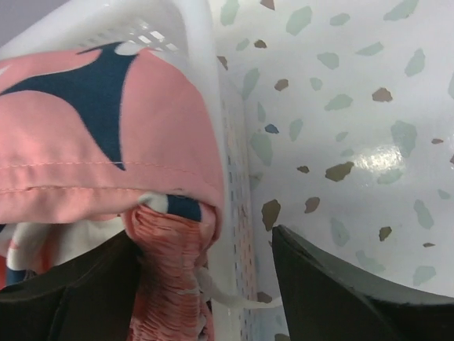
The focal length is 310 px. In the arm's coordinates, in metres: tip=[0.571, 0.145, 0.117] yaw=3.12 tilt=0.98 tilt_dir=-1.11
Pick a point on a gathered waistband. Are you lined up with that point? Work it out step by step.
Gathered waistband: at (168, 275)
Spot straight below the gripper: (281, 212)
Error right in the picture ≈ 0.007 m, ignoring height (the point only appears left of the landing spot because of the viewpoint)
Error up in the picture ≈ -0.012 m
Picture right, in the arm's axes = (cos(yaw), sin(yaw)) = (cos(3.12), sin(3.12)) = (-1.000, 0.022)
Picture up, in the arm's axes = (-sin(yaw), cos(yaw)) = (-0.022, -1.000)
Move = error right * picture right + error up * picture up = 0.007 * (-1.000, 0.022) + (-0.012) * (-0.022, -1.000) = (-0.007, 0.012) m
New position = tip + move = (0.571, 0.145) + (-0.007, 0.012) = (0.564, 0.157) m
Distance to move = sqrt((-0.007)^2 + 0.012^2) = 0.014 m
Lined up (within 0.02 m)? 0.014 < 0.02, so yes
